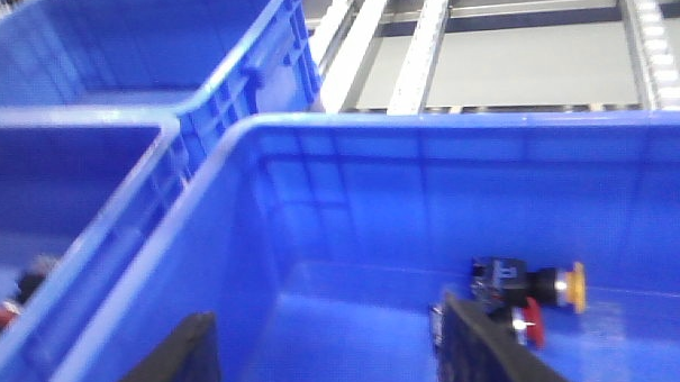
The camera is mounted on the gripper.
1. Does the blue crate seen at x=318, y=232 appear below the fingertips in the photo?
no
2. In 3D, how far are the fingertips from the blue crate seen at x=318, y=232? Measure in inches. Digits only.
14.7
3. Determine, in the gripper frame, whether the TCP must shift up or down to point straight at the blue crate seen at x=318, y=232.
down
